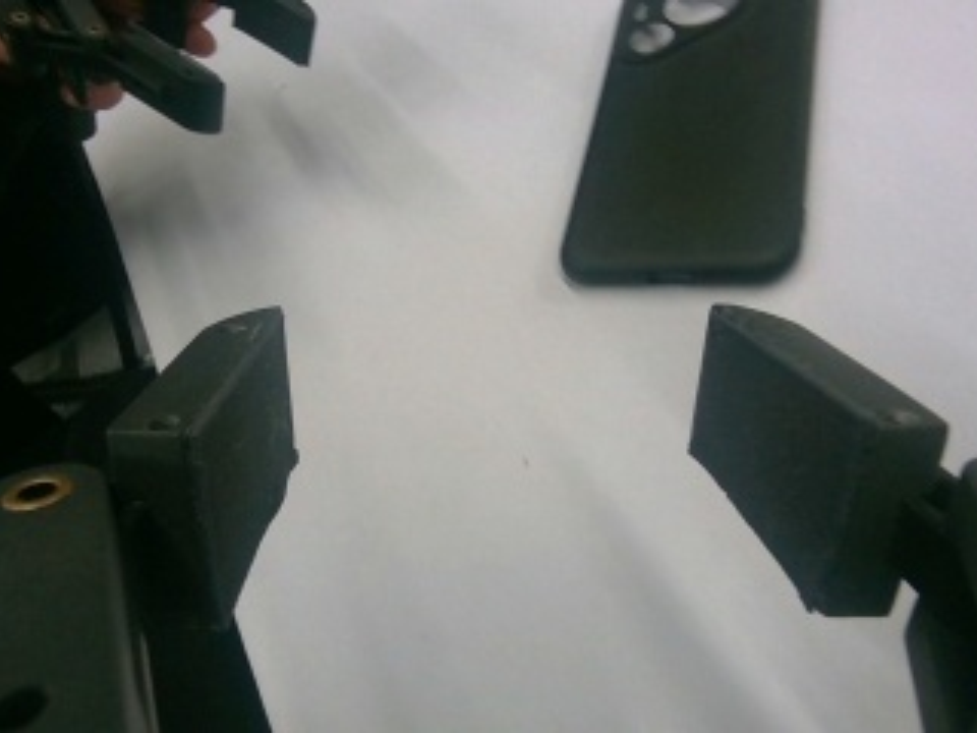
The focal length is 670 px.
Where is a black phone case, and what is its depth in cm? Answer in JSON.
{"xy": [688, 196], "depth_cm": 22.5}
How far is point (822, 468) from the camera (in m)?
0.082
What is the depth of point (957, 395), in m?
0.171
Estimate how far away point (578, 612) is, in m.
0.184
